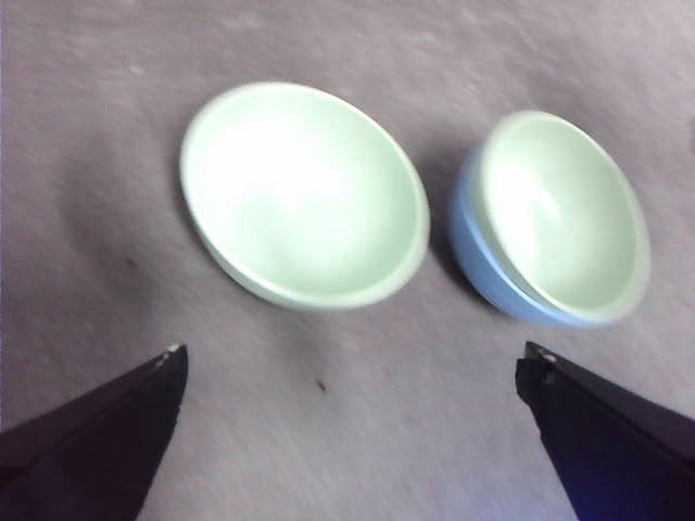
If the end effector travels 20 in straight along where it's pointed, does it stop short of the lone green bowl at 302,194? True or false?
False.
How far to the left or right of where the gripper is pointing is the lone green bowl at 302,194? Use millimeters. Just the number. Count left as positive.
35
